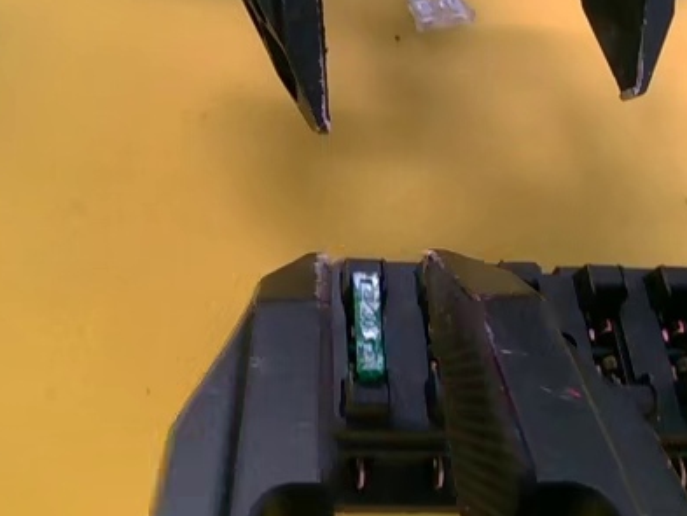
Input: The point at (607, 285) is how far from the camera in cm?
Output: 13.6 cm
Input: The point at (394, 149) is how far from the camera in cm?
Output: 18.8 cm
Input: The point at (680, 413) is how far from the camera in cm?
Output: 12.9 cm
Input: The point at (242, 336) is how far from the camera in cm?
Output: 7.5 cm
